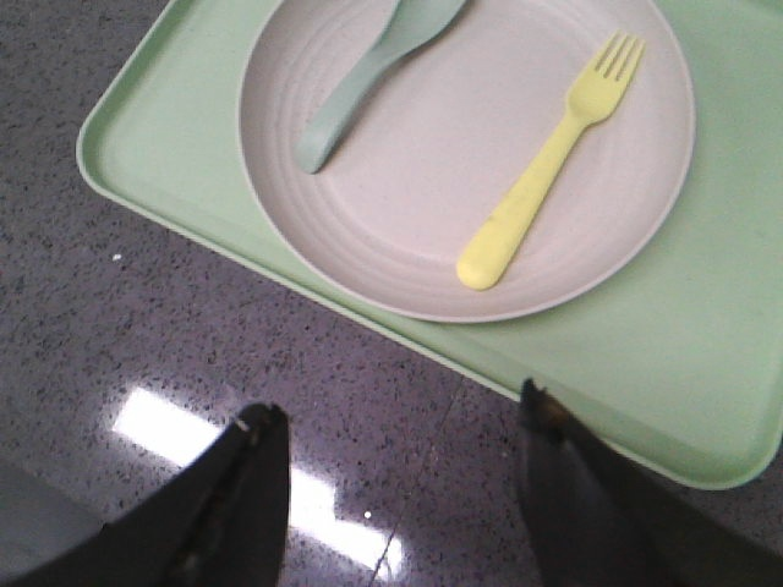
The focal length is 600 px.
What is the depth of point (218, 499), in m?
0.080
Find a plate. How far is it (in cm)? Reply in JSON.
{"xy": [455, 122], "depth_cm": 32.9}
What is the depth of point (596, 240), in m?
0.301
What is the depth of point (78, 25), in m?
0.365
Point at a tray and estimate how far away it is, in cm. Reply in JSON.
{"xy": [664, 357], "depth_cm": 28.8}
